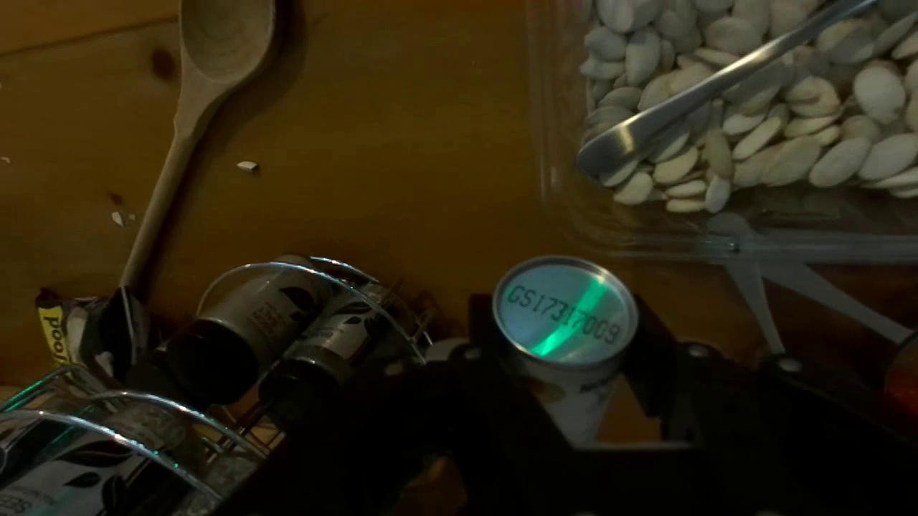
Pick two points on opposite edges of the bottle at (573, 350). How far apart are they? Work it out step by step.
Physical span ≈ 3.6 cm
Edge pixels: (493, 319), (620, 368)
Apparent span = sqrt((620 - 493)^2 + (368 - 319)^2) = 136 px
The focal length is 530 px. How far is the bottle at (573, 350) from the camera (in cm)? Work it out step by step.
Depth = focal length * physical span / apparent span = 530 * 3.6 / 136 = 14.0 cm
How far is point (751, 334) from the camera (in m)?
0.27
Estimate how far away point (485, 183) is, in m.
0.28
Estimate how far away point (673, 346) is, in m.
0.13
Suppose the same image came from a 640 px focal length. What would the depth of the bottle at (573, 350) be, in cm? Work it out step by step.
Depth = focal length * physical span / apparent span = 640 * 3.6 / 136 = 16.9 cm
